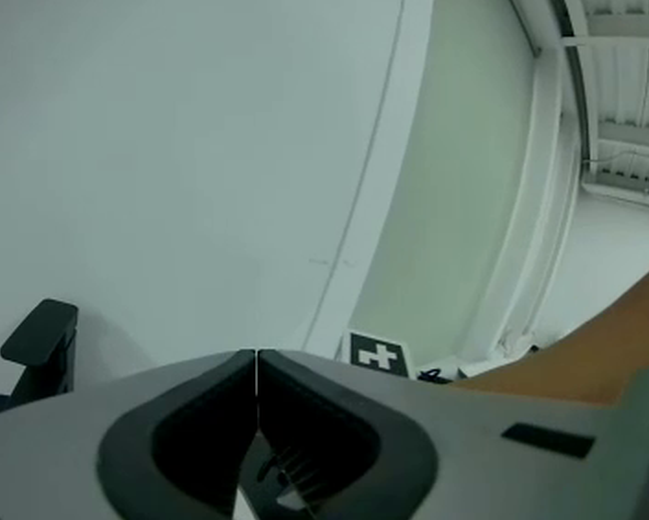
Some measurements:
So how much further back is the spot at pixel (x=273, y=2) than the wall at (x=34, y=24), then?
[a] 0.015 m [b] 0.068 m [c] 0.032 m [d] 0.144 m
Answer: [d]
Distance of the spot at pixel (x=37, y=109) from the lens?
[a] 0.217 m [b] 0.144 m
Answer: [b]
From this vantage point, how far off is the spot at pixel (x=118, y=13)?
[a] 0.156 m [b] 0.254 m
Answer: [a]
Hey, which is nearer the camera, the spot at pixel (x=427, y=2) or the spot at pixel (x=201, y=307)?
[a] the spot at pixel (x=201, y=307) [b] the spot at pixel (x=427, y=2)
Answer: [a]
